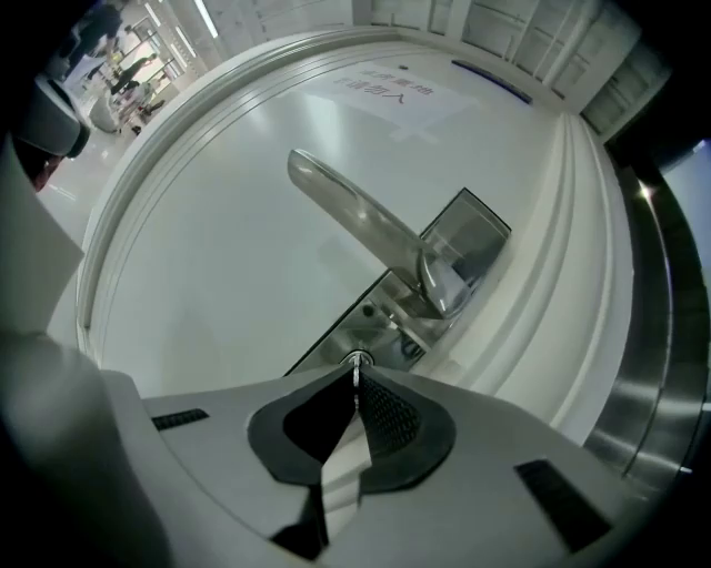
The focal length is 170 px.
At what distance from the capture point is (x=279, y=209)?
0.160 m

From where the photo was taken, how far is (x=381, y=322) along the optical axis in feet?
0.411

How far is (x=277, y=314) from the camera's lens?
0.141m

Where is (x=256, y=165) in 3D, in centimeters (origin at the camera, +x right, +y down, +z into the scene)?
(-13.6, -15.5, 17.7)

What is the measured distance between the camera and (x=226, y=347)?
0.138 meters

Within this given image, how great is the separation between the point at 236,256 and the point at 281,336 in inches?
3.91

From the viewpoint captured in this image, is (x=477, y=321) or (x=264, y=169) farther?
(x=264, y=169)

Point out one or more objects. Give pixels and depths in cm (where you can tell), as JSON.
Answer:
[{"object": "thin metal key", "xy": [357, 361]}, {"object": "metal lock plate", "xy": [466, 235], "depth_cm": 13.6}, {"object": "lever handle", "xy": [361, 227], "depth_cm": 8.3}]

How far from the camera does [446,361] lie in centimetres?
11.7

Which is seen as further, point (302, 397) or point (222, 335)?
point (222, 335)

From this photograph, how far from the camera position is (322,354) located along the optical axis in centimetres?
12.7

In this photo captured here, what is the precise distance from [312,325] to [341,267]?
56 millimetres

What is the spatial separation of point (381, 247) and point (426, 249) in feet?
0.070

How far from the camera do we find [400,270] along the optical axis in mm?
81

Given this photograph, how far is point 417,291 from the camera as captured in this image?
0.081 metres

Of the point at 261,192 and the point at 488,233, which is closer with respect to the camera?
the point at 488,233

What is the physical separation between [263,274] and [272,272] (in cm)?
1.0

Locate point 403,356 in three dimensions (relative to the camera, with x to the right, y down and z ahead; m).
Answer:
(0.035, 0.056, 0.118)
